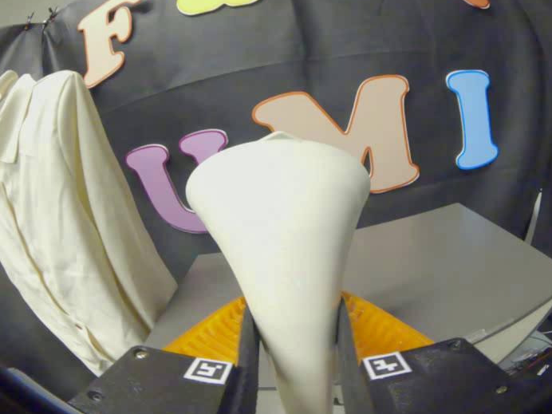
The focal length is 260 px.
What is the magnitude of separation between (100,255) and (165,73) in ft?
1.616

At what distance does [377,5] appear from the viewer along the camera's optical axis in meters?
0.380

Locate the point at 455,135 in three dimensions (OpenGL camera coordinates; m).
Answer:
(0.446, 0.197, -0.504)

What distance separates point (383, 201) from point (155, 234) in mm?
647

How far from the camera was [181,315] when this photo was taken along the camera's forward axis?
33.6 cm

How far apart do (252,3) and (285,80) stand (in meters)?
0.246

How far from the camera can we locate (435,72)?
1.444 feet

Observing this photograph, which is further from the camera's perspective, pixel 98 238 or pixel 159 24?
pixel 159 24

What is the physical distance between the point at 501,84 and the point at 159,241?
1125 millimetres

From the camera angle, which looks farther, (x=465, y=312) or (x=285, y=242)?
(x=465, y=312)

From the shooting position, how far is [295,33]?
43.7 cm

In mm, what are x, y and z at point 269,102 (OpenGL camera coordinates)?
(-19, 258, -515)

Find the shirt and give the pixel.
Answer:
[53, 207]

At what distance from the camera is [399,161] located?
0.554 m

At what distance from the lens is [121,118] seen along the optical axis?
0.554m

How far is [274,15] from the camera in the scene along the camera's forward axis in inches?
16.44

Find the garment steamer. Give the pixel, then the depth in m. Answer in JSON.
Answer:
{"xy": [284, 247], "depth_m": 0.103}

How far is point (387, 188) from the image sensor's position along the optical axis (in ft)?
1.932

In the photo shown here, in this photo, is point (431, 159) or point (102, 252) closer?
point (102, 252)
